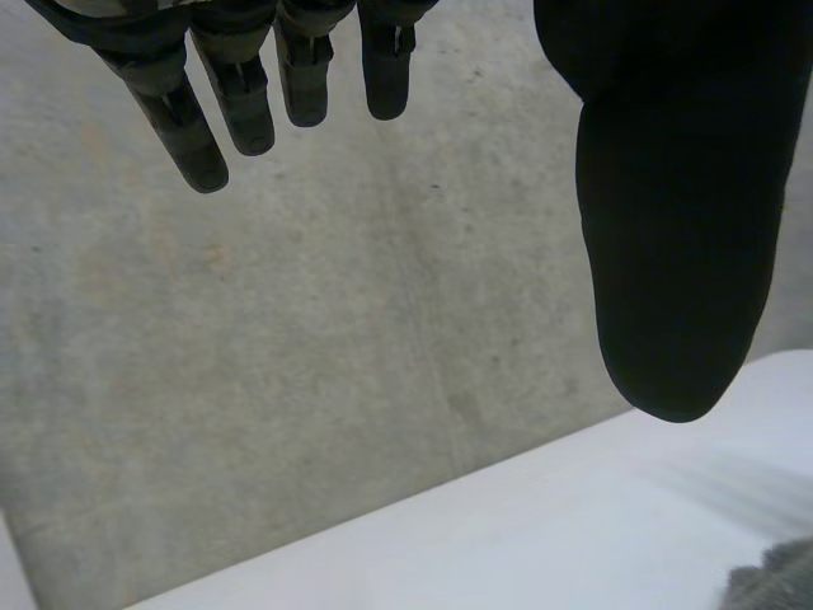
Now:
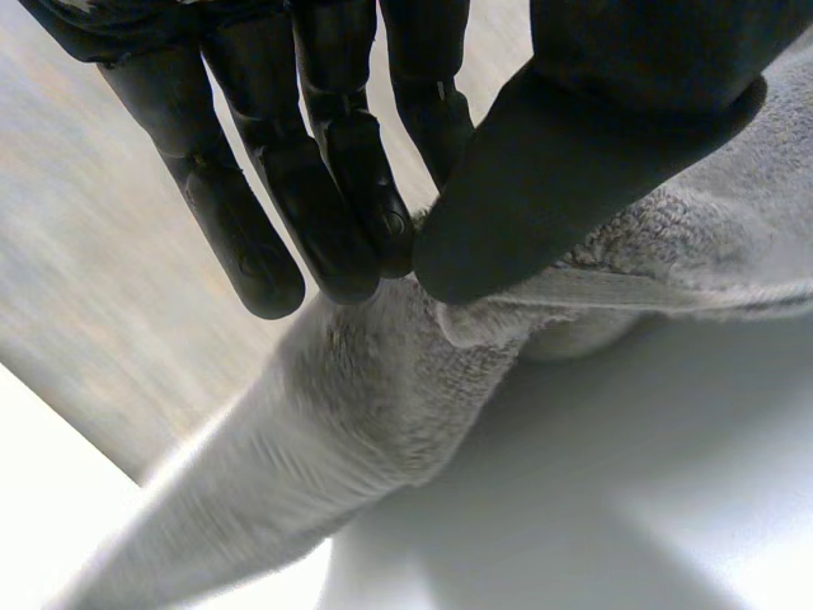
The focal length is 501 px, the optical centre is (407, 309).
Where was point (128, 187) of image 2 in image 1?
[181, 334]
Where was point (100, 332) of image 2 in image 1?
[91, 456]
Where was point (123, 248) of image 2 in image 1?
[151, 386]
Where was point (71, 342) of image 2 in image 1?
[58, 458]
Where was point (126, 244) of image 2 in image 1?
[155, 383]
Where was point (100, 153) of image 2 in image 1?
[171, 298]
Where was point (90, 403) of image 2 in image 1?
[44, 524]
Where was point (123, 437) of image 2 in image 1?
[58, 571]
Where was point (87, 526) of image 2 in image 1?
out of view
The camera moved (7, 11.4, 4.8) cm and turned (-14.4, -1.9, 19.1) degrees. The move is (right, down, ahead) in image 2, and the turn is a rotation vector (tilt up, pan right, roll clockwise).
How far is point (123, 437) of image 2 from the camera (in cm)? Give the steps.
Same point in image 1: (58, 571)
Lens distortion: small
With the camera's turn undone = (58, 571) rotated by (14.4, 1.9, -19.1) degrees = (190, 507)
Shift in y = 507 − 437 = 70 px
Pixels from centre = 507 − 309 = 198 px
Depth = (focal length × move down − pixels from centre × move ahead) ÷ shift = (501 × 11.4 − 198 × 4.8) ÷ 70 = (5711.4 − 950.4) ÷ 70 = 4761 ÷ 70 = 68.0 cm
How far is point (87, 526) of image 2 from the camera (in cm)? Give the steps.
Same point in image 1: out of view, so can't triangulate
Estimated depth ≈ 53.8 cm
